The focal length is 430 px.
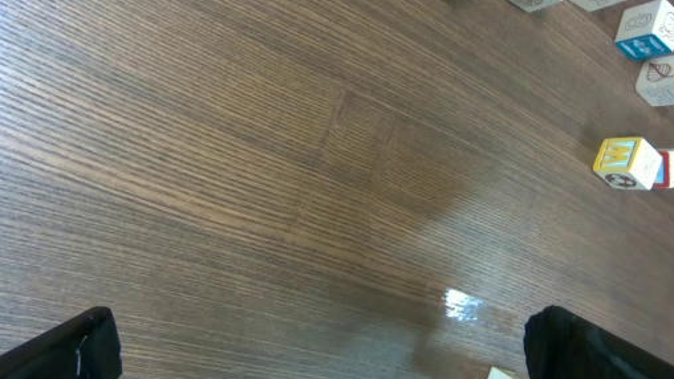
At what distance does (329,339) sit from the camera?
25.5cm

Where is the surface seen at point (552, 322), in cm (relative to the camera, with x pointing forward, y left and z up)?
(9.0, -4.5, -2.8)

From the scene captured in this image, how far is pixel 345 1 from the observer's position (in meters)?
0.24

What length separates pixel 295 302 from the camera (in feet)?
0.80

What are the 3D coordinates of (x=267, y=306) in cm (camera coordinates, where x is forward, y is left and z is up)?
(23.8, 3.8, -6.4)

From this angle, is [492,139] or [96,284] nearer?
[96,284]

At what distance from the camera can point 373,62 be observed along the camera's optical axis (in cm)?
25.4

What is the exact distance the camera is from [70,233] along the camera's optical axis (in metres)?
0.20

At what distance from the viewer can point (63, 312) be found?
0.644ft

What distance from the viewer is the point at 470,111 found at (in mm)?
287

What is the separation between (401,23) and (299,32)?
2.65 inches

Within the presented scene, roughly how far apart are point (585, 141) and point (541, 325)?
293 mm

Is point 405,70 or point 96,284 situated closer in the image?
point 96,284

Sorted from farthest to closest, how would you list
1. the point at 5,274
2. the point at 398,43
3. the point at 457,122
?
the point at 457,122, the point at 398,43, the point at 5,274

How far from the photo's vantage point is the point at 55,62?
188mm

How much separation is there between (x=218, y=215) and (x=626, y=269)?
1.141 ft

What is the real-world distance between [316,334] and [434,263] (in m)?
0.09

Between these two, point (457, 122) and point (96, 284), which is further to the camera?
point (457, 122)

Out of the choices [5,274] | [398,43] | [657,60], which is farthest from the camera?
[657,60]

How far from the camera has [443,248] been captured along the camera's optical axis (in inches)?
11.25

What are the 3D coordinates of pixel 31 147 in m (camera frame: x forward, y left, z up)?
(0.186, 0.135, 0.018)

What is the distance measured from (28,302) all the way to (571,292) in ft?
1.18

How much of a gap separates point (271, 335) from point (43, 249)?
0.394 ft
